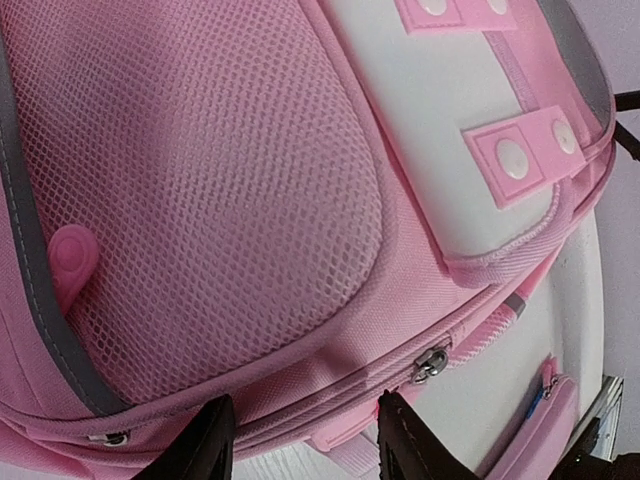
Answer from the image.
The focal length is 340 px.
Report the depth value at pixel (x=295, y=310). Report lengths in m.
0.082 meters.

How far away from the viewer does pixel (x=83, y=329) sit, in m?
0.073 meters.

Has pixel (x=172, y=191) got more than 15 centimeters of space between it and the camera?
No.

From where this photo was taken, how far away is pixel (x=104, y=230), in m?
0.075 meters.

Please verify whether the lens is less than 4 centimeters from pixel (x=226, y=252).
No.

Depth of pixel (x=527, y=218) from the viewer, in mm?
88 millimeters.

